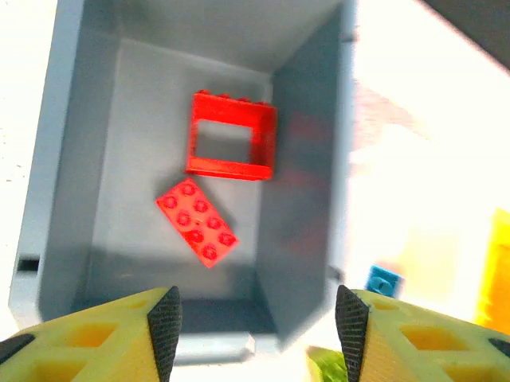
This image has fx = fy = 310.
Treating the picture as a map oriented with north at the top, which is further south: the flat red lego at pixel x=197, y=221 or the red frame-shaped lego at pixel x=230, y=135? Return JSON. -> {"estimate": "the flat red lego"}
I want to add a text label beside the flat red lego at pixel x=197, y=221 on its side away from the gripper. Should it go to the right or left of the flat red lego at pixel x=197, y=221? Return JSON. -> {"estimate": "left"}
